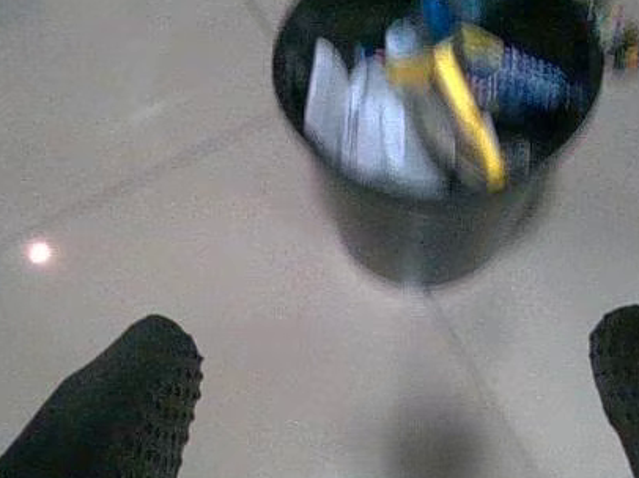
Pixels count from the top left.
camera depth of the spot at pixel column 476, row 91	51.4 centimetres
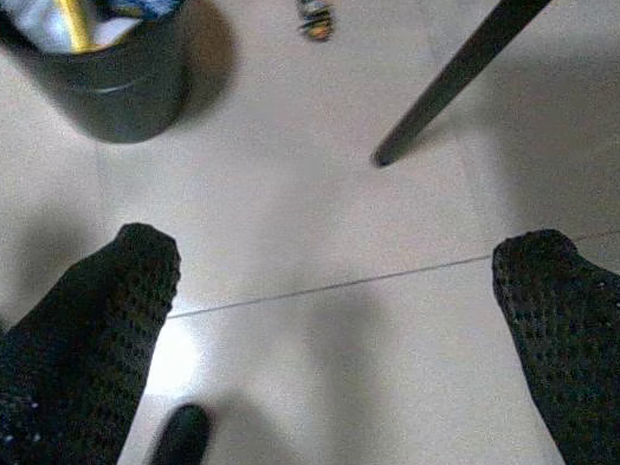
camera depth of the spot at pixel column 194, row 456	59.2 centimetres
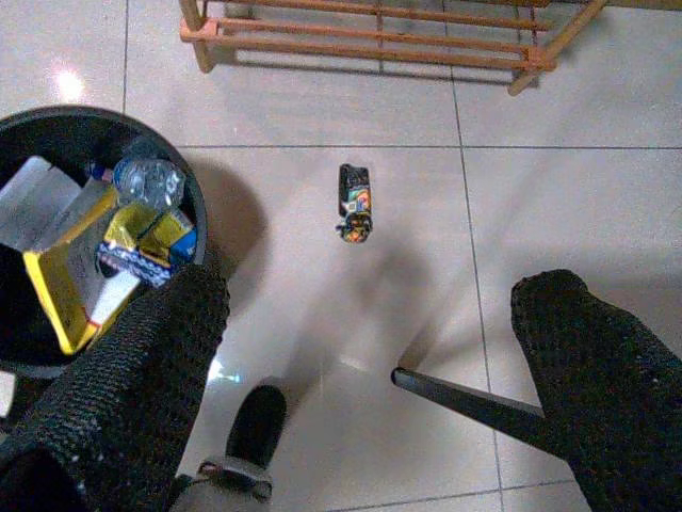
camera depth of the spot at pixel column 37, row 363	42.7 centimetres
